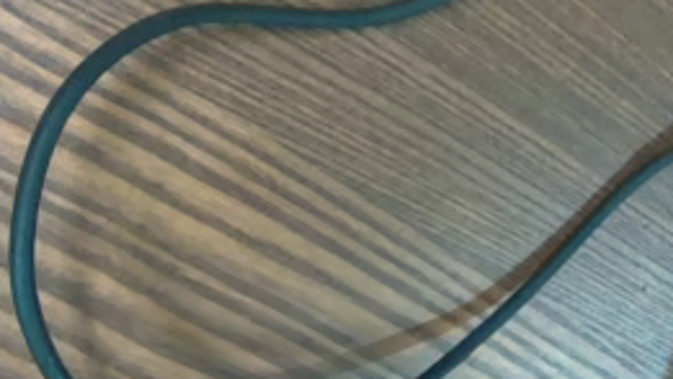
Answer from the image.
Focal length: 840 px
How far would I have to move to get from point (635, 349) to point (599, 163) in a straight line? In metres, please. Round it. 0.06
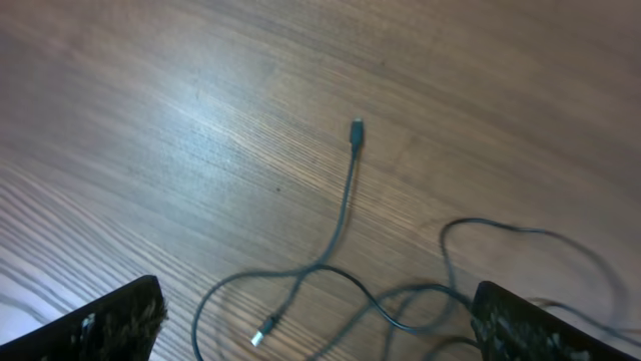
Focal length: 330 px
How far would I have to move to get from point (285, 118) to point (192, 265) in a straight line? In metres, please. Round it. 0.17
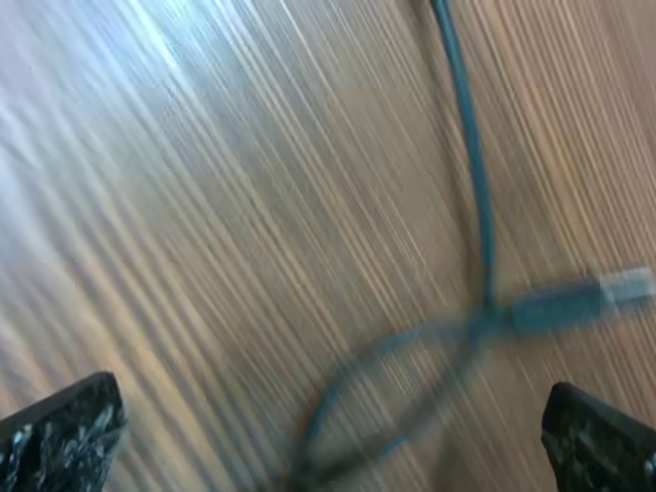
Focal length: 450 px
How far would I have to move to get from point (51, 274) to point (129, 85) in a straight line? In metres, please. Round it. 0.05
